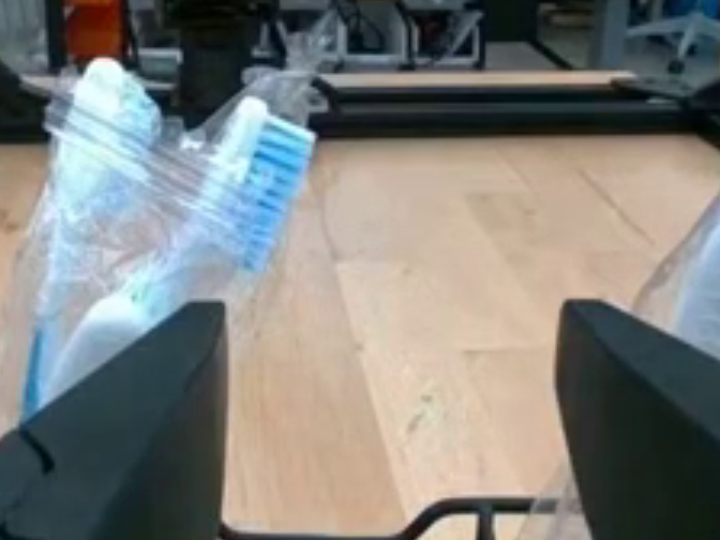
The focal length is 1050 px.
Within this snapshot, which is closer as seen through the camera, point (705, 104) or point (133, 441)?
point (133, 441)

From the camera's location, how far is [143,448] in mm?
71

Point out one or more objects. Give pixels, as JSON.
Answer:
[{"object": "brush heads", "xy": [258, 188]}]

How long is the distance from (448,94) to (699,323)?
26.83 inches

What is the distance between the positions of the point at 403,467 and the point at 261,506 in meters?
0.057

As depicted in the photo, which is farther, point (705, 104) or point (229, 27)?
point (705, 104)

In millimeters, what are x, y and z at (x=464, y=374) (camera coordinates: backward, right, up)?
(-467, 45, -45)

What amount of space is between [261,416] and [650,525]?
0.349 metres

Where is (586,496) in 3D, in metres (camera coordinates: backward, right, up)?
(-0.102, 0.021, -0.021)

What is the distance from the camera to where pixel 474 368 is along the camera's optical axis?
18.52 inches

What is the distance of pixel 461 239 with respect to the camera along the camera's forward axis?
0.598 m

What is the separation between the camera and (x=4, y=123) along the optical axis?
0.716 meters

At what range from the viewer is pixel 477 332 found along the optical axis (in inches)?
19.73

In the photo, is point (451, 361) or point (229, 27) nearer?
point (451, 361)

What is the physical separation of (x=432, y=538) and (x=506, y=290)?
198 millimetres

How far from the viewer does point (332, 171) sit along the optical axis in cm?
69.3

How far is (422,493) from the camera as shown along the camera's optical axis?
1.278ft

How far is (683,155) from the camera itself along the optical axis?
2.452 feet
